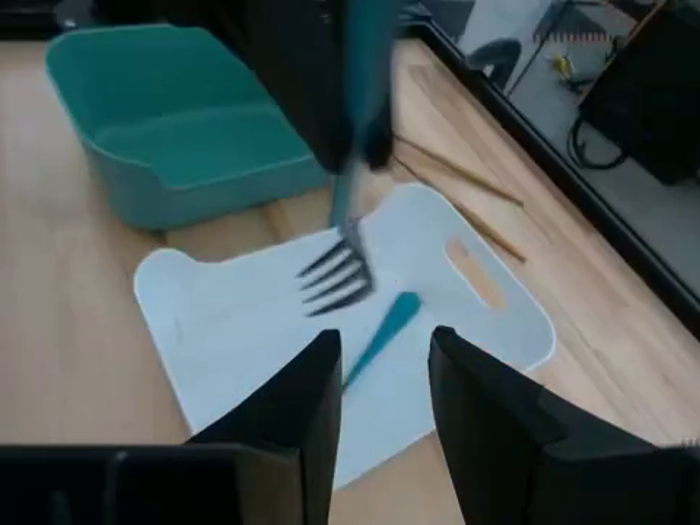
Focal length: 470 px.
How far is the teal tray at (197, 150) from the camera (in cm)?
35.9
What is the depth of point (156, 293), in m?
0.232
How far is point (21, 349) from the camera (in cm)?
26.5
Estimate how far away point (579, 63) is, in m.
2.809
